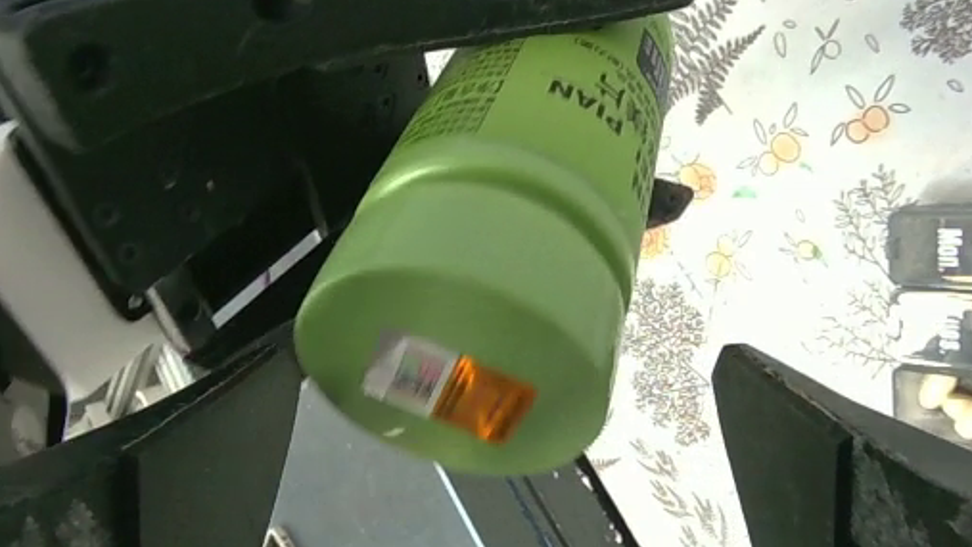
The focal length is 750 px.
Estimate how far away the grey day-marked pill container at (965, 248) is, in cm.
25.6
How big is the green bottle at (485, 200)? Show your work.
Real span ≈ 7.7 cm
Edges: (432, 457), (518, 42)
Span in pixels = √((518 − 432)² + (457 − 42)²) = 424 px
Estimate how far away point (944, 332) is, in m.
0.259
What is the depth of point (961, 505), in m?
0.071
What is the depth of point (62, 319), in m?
0.156
